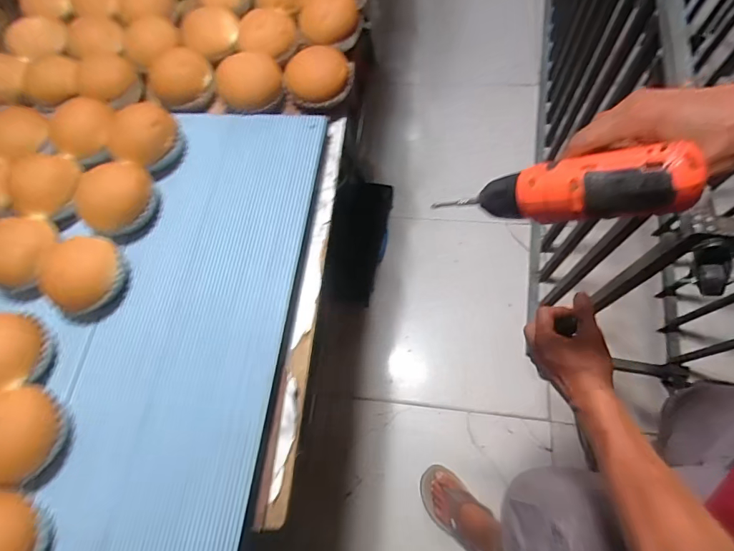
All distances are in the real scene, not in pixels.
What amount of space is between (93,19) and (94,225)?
46.1 centimetres

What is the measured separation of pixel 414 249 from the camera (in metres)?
1.390

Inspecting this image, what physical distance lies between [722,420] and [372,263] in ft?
3.139

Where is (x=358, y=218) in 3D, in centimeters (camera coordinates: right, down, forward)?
(-2.7, -18.9, 136.4)

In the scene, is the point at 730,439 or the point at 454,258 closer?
the point at 730,439

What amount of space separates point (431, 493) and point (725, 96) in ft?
3.271

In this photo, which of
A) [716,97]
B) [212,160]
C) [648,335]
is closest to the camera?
[716,97]

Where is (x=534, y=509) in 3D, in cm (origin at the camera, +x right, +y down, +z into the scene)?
(23.8, 33.3, 58.5)

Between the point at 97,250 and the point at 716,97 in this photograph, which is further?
the point at 97,250

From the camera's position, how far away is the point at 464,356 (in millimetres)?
1213

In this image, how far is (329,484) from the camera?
44.15 inches

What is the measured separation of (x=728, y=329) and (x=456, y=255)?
72.9 centimetres

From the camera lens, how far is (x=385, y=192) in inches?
55.19

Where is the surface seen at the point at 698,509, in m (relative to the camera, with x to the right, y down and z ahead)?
(0.254, 0.179, 0.315)

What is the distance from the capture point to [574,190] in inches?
11.40

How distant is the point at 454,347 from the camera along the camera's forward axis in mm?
1235

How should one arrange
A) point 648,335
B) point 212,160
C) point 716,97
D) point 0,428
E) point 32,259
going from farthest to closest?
1. point 648,335
2. point 212,160
3. point 32,259
4. point 0,428
5. point 716,97

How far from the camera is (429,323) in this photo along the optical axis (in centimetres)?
129.0

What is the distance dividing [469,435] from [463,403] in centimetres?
8.3

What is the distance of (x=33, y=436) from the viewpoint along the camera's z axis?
440mm

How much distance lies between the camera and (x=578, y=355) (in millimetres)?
463

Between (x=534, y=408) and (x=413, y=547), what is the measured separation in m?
0.479

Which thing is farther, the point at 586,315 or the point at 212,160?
the point at 212,160
